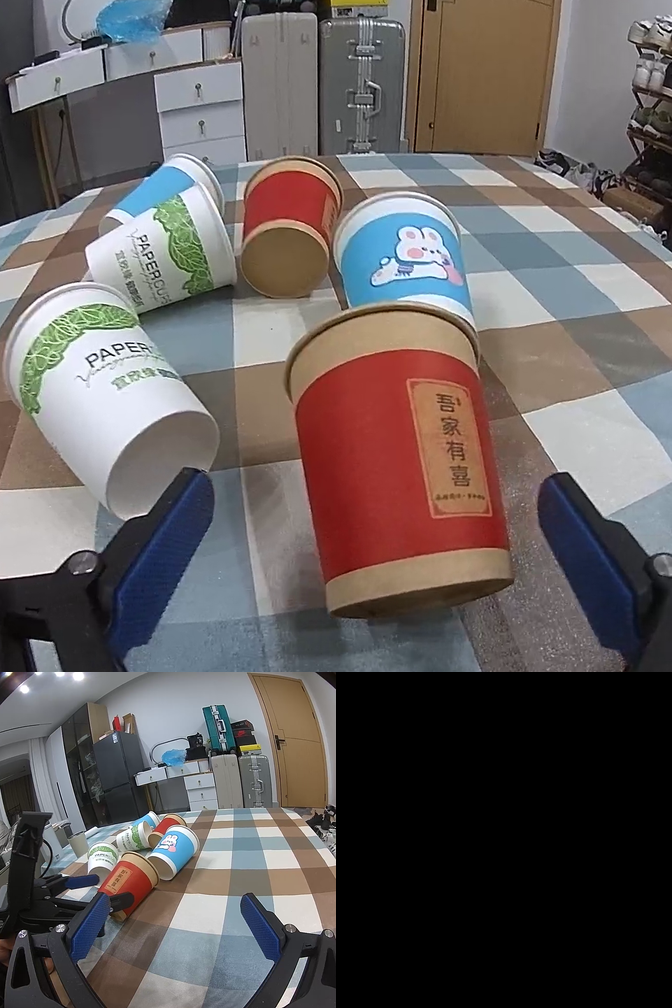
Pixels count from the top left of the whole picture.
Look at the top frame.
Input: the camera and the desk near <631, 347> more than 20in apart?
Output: no
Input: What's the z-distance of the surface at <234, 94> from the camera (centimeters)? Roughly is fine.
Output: That's 172cm.
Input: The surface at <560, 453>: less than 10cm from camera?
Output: no
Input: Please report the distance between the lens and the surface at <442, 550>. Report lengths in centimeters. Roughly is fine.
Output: The camera is 10cm from the surface at <442, 550>.
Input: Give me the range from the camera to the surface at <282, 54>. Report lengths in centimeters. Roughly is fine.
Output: Close to 161cm.
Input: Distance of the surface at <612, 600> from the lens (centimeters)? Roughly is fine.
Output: The camera is 6cm from the surface at <612, 600>.
